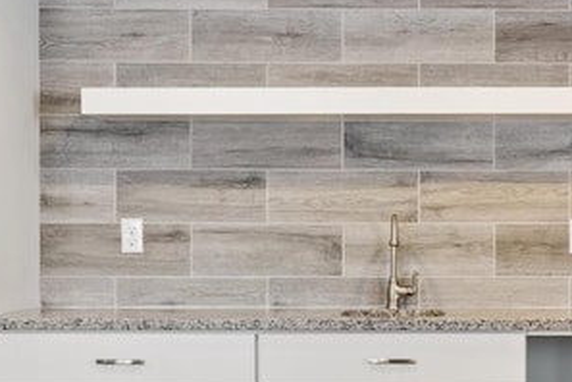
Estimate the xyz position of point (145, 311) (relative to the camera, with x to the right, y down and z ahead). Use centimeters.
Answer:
(-46, 40, 375)

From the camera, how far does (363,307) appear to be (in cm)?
369

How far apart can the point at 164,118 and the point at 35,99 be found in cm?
42

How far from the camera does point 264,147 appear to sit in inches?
148

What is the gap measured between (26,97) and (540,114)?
1.65 metres

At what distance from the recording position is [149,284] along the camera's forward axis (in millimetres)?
3791

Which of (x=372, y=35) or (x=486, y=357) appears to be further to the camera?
(x=372, y=35)

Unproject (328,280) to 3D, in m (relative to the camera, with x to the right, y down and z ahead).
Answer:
(0.14, 0.30, 3.72)

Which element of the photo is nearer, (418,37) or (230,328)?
(230,328)

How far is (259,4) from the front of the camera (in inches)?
148

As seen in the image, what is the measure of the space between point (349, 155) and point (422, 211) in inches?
12.1

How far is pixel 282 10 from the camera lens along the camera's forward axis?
148 inches

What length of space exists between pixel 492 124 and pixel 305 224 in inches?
27.9

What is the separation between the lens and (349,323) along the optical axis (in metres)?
3.10

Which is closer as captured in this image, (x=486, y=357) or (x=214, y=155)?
(x=486, y=357)

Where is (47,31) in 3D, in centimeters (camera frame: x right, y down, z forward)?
(-79, -52, 385)

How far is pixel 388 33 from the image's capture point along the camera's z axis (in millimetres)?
3726

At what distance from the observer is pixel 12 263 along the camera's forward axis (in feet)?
11.7

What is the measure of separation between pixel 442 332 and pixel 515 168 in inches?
32.6

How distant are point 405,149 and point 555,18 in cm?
66

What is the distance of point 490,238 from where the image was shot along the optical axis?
3666 mm
